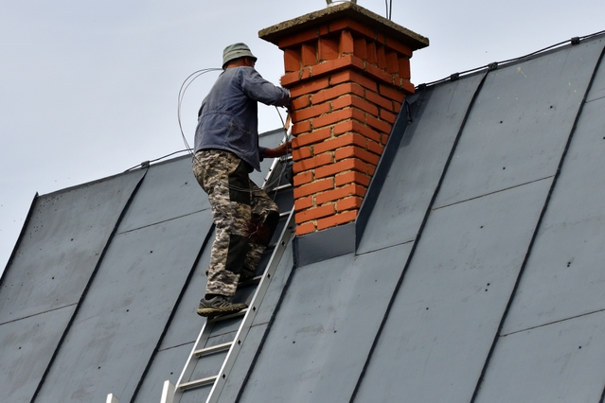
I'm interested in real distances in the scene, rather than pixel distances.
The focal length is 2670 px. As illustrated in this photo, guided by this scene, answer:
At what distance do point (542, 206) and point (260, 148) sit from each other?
3.30m

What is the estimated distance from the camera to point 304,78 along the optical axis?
17.5 meters

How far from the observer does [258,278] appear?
16.9 meters

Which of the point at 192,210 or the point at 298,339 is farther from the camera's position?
the point at 192,210

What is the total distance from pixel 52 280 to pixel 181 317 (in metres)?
2.60

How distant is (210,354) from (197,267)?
1.88 meters

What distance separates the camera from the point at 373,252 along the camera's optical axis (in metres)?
16.2

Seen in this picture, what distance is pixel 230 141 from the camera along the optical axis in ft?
56.4

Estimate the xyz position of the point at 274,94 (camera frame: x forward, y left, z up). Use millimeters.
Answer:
(17165, 183, 692)

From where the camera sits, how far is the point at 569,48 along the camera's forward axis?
16939 mm

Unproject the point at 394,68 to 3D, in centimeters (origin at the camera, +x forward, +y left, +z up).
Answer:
(1804, -62, 90)

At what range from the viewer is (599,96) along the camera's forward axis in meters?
16.0

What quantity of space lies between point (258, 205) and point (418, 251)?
191 cm

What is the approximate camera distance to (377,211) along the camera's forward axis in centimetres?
1675

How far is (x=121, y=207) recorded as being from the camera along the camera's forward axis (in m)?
20.2

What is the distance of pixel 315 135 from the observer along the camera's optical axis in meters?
17.2

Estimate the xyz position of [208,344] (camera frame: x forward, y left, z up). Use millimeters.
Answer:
(16404, 576, -882)

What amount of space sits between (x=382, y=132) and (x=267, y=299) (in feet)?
5.33

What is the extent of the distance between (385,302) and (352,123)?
2.04m
